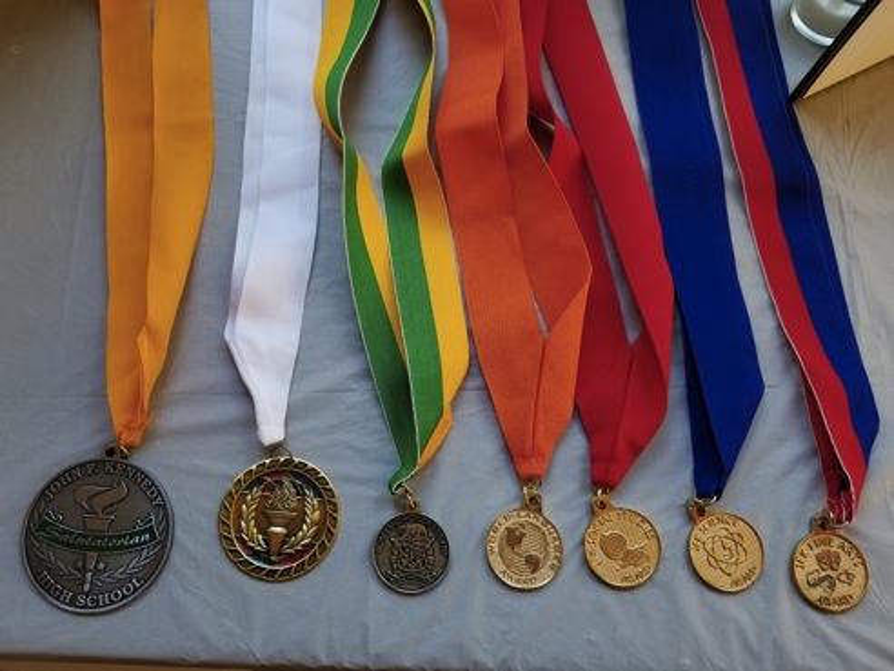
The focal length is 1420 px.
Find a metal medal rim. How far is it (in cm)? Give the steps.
Position in the image: (148, 579)
Opposite edges: (22, 553), (173, 526)
Span in pixels = sqrt((173 - 22)^2 + (553 - 526)^2) = 153 px
Real span: about 6.3 cm
Depth = focal length * real span / span in pixels = 1420 * 6.3 / 153 = 58.5 cm
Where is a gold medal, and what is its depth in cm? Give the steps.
Position in the image: (278, 519)
Opposite edges: (242, 571), (315, 466)
Span in pixels = sqrt((315 - 242)^2 + (571 - 466)^2) = 128 px
Real span: about 5.3 cm
Depth = focal length * real span / span in pixels = 1420 * 5.3 / 128 = 58.8 cm
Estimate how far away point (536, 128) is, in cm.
68.3
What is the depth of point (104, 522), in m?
0.583
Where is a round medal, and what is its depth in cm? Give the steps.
Position in the image: (97, 535)
Opposite edges: (48, 599), (146, 473)
Span in pixels = sqrt((146 - 48)^2 + (599 - 473)^2) = 160 px
Real span: about 6.5 cm
Depth = focal length * real span / span in pixels = 1420 * 6.5 / 160 = 57.7 cm
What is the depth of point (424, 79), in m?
0.676
